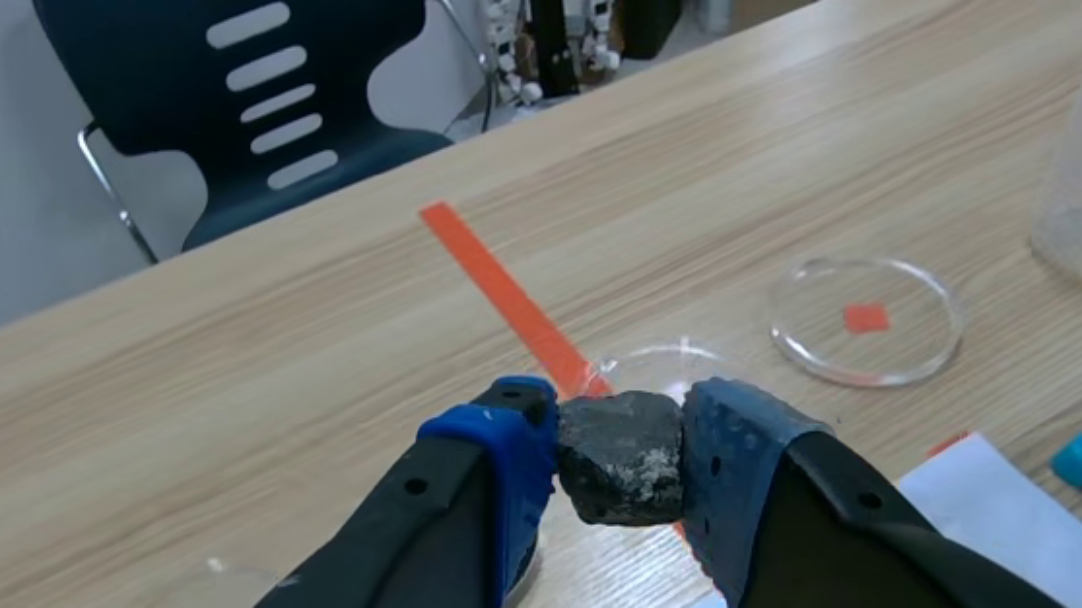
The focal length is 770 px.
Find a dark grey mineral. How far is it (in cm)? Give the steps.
Pixel: (622, 455)
Edge pixels: (620, 393), (620, 525)
Size in the image = 525 − 393 = 132 px
Real size ≈ 2.6 cm
Depth = focal length × real size ÷ size in the image = 770 × 2.6 ÷ 132 = 15.2 cm
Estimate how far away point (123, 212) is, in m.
0.858
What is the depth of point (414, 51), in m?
1.647
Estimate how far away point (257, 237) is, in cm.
50.6
